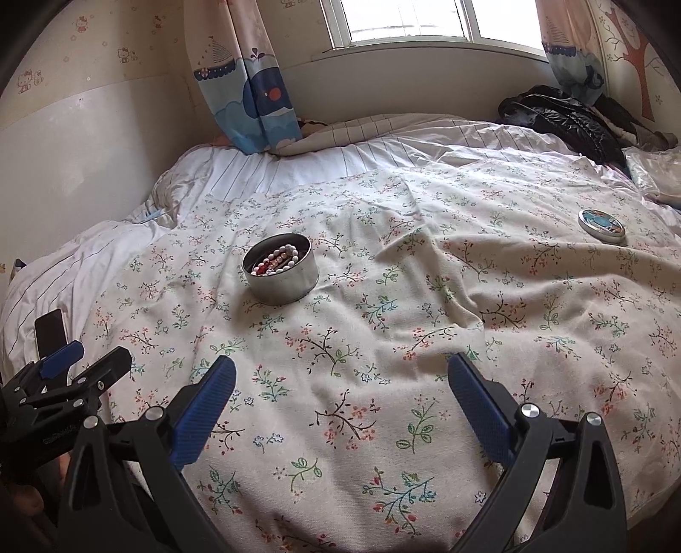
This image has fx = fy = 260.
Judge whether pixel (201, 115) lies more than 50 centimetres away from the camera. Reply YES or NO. YES
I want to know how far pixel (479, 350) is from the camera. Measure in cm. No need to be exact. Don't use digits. nineteen centimetres
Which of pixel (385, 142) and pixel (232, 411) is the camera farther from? pixel (385, 142)
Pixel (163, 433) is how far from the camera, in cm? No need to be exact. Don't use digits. six centimetres
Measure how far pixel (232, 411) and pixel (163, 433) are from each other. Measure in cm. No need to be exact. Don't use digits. fifteen centimetres
